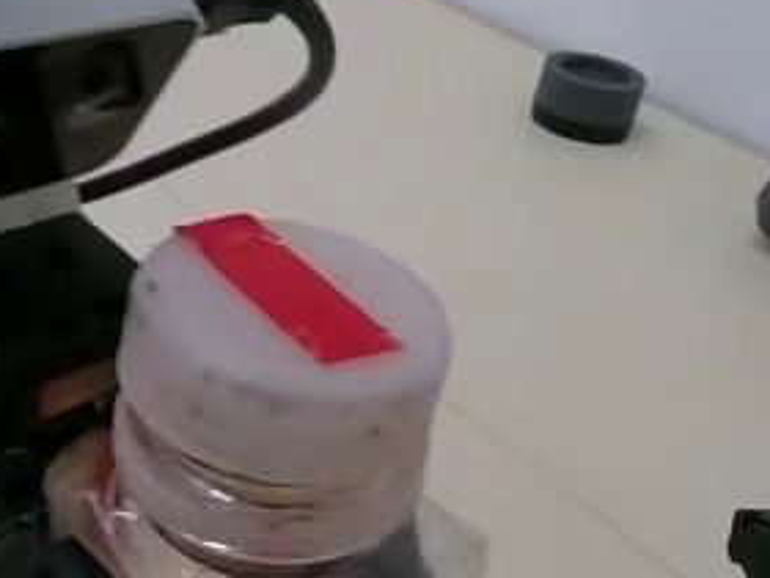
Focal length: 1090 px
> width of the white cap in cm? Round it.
4 centimeters
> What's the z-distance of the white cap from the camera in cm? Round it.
11 centimeters
